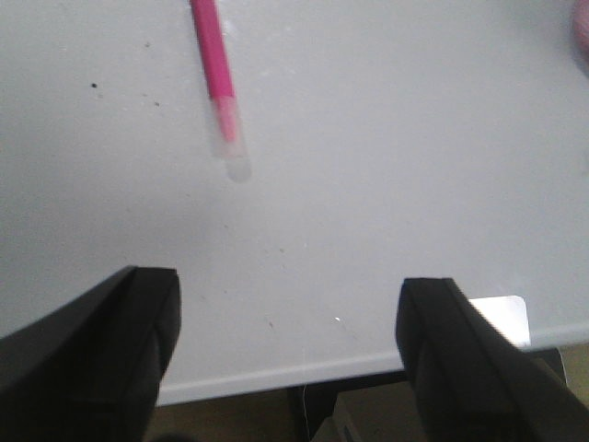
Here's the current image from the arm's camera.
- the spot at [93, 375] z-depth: 7.7 cm
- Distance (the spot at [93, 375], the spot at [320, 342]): 20.6 cm
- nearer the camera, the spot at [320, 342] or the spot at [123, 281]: the spot at [123, 281]
